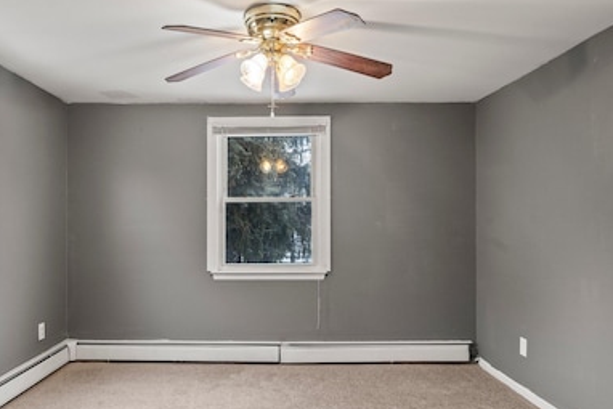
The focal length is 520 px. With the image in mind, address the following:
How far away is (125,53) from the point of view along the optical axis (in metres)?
3.17

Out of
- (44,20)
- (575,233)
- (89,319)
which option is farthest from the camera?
(89,319)

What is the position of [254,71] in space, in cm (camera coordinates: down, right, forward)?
(-66, -27, 260)

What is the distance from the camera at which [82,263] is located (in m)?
4.42

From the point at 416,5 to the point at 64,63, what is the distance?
7.39ft

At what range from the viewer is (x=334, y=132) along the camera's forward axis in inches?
181

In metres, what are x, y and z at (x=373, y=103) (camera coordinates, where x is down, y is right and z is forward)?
(-0.88, 0.57, 4.63)

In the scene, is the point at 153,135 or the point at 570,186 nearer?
the point at 570,186

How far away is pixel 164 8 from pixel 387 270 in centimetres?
291

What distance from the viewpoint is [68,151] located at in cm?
446

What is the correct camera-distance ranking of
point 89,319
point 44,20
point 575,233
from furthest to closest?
1. point 89,319
2. point 575,233
3. point 44,20

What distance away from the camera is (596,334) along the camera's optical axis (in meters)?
2.95

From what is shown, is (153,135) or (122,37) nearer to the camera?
(122,37)

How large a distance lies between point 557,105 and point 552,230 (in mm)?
795

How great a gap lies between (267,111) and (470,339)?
8.79 ft

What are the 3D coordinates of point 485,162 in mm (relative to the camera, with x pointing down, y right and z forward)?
(-343, 1495, 4483)

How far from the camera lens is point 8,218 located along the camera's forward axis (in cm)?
349

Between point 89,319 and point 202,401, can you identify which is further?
point 89,319

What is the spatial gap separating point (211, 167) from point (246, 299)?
120 centimetres

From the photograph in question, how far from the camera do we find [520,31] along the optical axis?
9.75ft

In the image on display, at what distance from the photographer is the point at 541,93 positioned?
3612 millimetres

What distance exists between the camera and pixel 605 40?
295 centimetres

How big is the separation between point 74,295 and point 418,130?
3.36 meters
